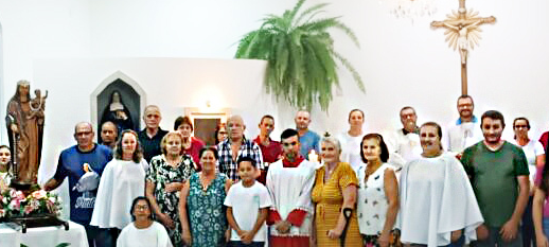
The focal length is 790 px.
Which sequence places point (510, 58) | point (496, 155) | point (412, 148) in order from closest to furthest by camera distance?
point (496, 155), point (412, 148), point (510, 58)

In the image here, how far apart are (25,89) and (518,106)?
5302mm

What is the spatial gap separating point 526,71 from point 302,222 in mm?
4065

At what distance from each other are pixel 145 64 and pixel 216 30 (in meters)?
1.39

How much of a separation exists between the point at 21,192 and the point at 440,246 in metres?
3.20

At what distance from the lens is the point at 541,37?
8777mm

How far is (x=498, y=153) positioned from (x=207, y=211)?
219 cm

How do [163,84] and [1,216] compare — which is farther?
[163,84]

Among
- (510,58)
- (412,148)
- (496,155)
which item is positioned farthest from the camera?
(510,58)

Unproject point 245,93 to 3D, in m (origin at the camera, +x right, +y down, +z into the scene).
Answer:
(-0.35, -0.35, 9.22)

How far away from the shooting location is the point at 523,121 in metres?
6.40

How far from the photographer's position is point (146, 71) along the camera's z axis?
29.3 feet

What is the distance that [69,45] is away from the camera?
10.0m

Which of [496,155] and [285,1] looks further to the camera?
[285,1]

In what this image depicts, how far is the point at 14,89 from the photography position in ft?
29.6

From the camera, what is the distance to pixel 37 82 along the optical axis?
883 centimetres

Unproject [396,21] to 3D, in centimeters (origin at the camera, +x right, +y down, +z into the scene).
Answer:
(141, -118, 929)

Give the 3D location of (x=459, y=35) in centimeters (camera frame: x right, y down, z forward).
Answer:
(199, -95, 868)

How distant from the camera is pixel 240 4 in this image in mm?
9858

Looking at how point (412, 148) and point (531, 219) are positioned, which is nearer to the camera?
point (531, 219)

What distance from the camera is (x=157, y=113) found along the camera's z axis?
6.90m

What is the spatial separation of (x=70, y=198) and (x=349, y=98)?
4.07 meters

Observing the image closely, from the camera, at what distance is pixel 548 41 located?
876 centimetres
